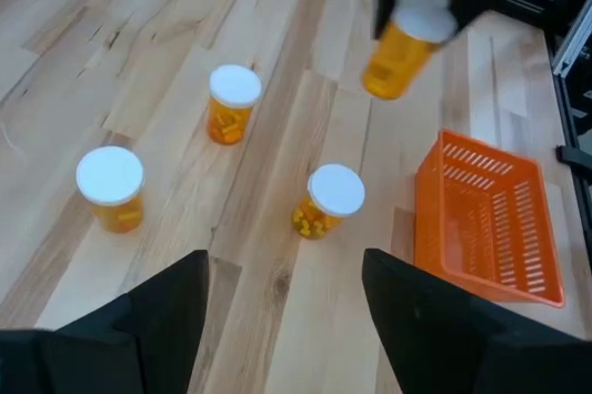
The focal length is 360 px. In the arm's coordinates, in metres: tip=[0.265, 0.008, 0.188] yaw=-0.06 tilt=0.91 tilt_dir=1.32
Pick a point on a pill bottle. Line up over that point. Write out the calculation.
Pill bottle: pixel (332, 203)
Going straight down, the gripper lands at: (212, 356)
Offset right in the picture: about 0.078 m
Offset up in the picture: about 0.102 m
Picture right, in the arm's axes = (cos(yaw), sin(yaw)) = (cos(-0.06), sin(-0.06)) = (0.998, -0.060)
Picture up, in the arm's axes = (-sin(yaw), cos(yaw)) = (0.060, 0.998)
Move = offset right * picture right + offset up * picture up = 0.078 * (0.998, -0.060) + 0.102 * (0.060, 0.998) = (0.084, 0.097) m
Goal = tip + move = (0.265, 0.008) + (0.084, 0.097) = (0.349, 0.105) m
Length of the move = sqrt(0.084^2 + 0.097^2) = 0.128 m
Lined up before the move (within 0.02 m)? 0.128 >= 0.02, so no
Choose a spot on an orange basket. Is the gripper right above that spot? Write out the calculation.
Orange basket: pixel (484, 244)
Going straight down, the gripper lands at: (212, 356)
Offset right in the picture: about 0.276 m
Offset up in the picture: about 0.113 m
Picture right, in the arm's axes = (cos(yaw), sin(yaw)) = (cos(-0.06), sin(-0.06)) = (0.998, -0.060)
Picture up, in the arm's axes = (-sin(yaw), cos(yaw)) = (0.060, 0.998)
Move = offset right * picture right + offset up * picture up = 0.276 * (0.998, -0.060) + 0.113 * (0.060, 0.998) = (0.282, 0.096) m
Goal = tip + move = (0.265, 0.008) + (0.282, 0.096) = (0.547, 0.104) m
Length of the move = sqrt(0.282^2 + 0.096^2) = 0.298 m
Lined up (within 0.02 m)? 0.298 >= 0.02, so no
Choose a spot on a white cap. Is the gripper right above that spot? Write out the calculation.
White cap: pixel (110, 168)
Going straight down, the gripper lands at: (212, 356)
Offset right in the picture: about -0.088 m
Offset up in the picture: about 0.111 m
Picture right, in the arm's axes = (cos(yaw), sin(yaw)) = (cos(-0.06), sin(-0.06)) = (0.998, -0.060)
Picture up, in the arm's axes = (-sin(yaw), cos(yaw)) = (0.060, 0.998)
Move = offset right * picture right + offset up * picture up = -0.088 * (0.998, -0.060) + 0.111 * (0.060, 0.998) = (-0.081, 0.116) m
Goal = tip + move = (0.265, 0.008) + (-0.081, 0.116) = (0.184, 0.124) m
Length of the move = sqrt((-0.081)^2 + 0.116^2) = 0.141 m
Lined up (within 0.02 m)? 0.141 >= 0.02, so no
